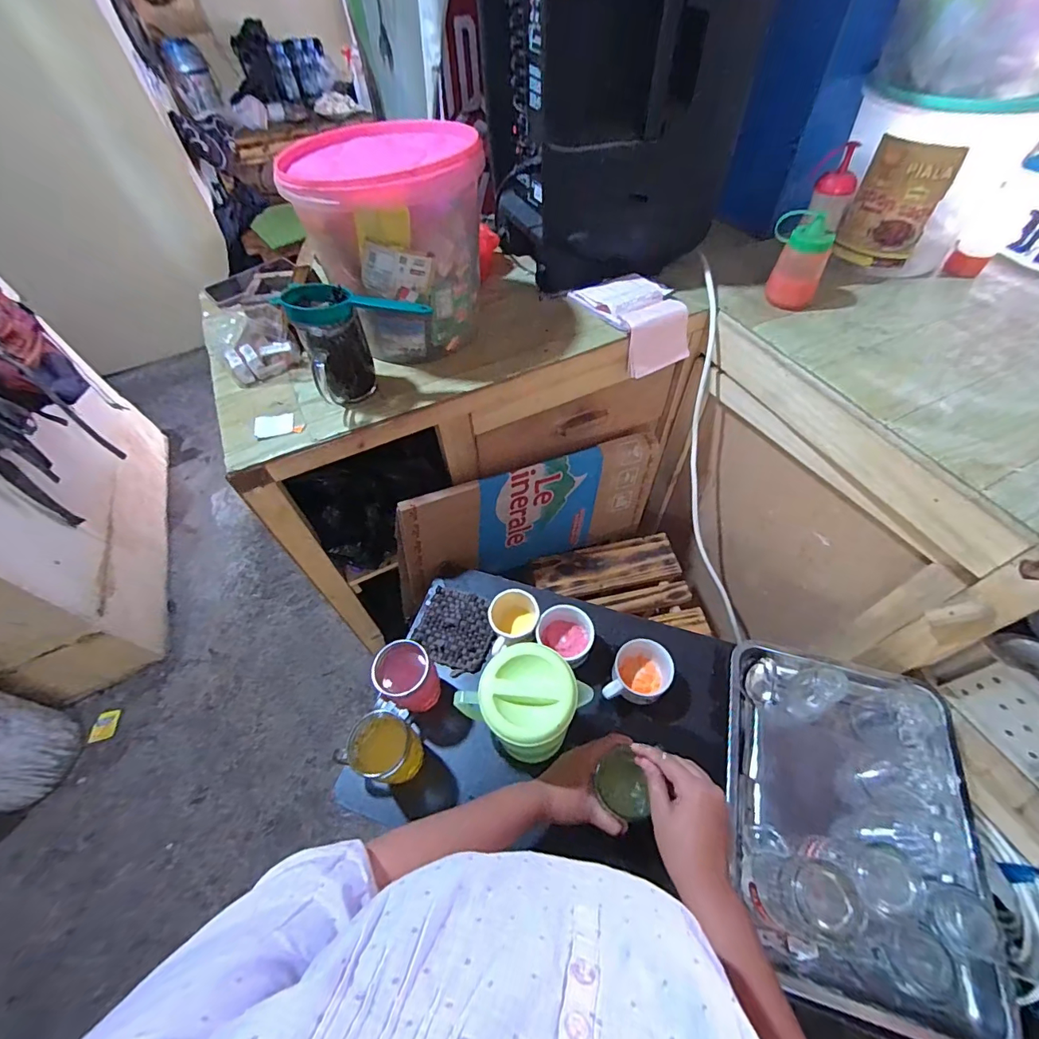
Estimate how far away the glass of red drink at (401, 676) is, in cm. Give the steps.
Endpoints: (409, 639), (409, 712)
Actual size ≈ 10.5 cm
Size in pixels = 712 - 639 = 73 px
Focal length ≈ 460 px
Depth = focal length * actual size / size in pixels = 460 * 10.5 / 73 = 66.2 cm
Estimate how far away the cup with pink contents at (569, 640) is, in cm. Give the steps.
Endpoints: (542, 613), (592, 648)
Actual size ≈ 9.6 cm
Size in pixels = sqrt((592 - 542)^2 + (648 - 613)^2) = 61 px
Depth = focal length * actual size / size in pixels = 460 * 9.6 / 61 = 72.4 cm
